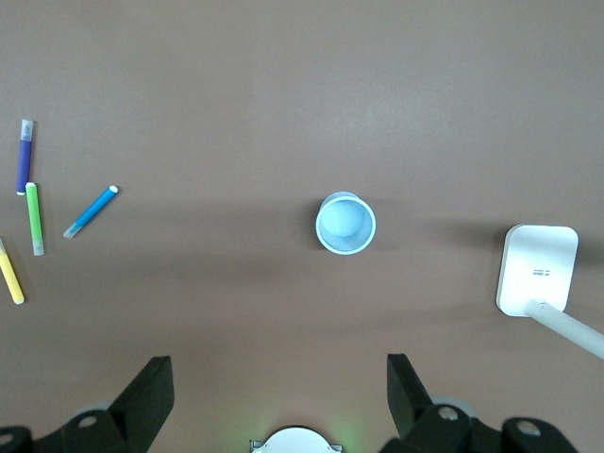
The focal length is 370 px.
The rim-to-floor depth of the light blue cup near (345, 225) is 9 cm.
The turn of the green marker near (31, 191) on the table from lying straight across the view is 87 degrees.
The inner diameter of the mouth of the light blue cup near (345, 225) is 8 cm.
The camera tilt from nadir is 11 degrees.
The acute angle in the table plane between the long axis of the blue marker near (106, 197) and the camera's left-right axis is 42 degrees.
